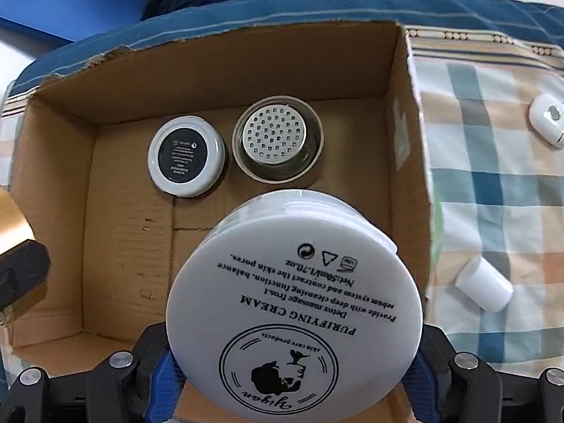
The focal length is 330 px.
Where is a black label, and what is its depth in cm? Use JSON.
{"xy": [182, 154], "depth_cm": 27.9}
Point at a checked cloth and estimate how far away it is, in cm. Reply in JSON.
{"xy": [527, 204], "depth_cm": 24.8}
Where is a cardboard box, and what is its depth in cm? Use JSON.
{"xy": [120, 239], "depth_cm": 31.0}
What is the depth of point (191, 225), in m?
0.301
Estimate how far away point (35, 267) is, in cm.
10.1
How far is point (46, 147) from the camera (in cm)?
26.4
